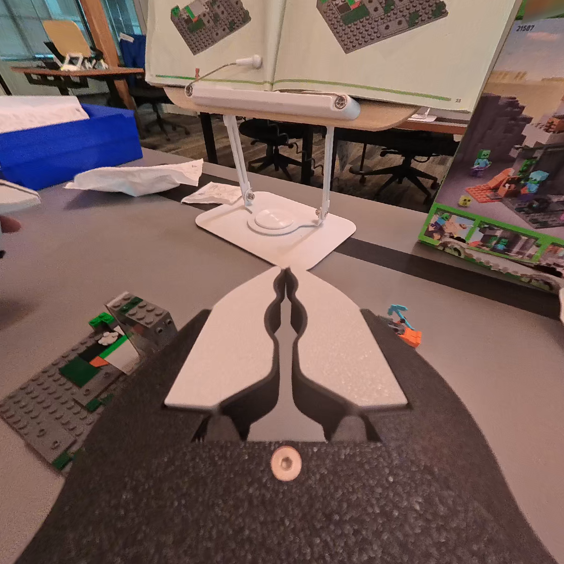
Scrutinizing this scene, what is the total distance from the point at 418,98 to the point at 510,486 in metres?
0.304

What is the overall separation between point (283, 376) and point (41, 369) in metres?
0.205

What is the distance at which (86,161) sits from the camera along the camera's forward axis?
0.567 metres

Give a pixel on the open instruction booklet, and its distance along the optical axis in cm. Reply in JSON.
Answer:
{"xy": [311, 32], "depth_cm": 24.3}

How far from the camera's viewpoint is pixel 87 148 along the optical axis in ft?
1.831

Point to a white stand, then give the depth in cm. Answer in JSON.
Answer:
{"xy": [275, 228], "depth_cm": 38.4}

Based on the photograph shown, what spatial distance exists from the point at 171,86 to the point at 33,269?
295 mm

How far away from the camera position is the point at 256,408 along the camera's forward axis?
0.232 feet

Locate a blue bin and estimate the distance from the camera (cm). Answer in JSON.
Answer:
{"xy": [66, 147], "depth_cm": 52.5}

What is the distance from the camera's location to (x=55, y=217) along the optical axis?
432mm

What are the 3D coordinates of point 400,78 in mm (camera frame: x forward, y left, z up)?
(226, -106, 181)

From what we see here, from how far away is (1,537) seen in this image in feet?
0.472

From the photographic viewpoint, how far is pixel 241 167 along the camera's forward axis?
16.04 inches

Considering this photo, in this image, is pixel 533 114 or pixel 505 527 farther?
pixel 533 114

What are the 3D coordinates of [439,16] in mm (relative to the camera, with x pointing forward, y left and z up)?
(208, -129, 217)

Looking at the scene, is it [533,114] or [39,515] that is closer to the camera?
[39,515]

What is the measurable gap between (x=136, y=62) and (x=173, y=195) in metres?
4.335

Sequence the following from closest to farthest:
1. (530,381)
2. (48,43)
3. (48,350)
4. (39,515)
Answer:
(39,515), (530,381), (48,350), (48,43)

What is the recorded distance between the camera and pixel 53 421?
18.6cm

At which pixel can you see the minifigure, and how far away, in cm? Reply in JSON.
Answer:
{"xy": [404, 326], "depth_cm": 23.8}

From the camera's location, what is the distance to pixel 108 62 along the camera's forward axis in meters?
3.480
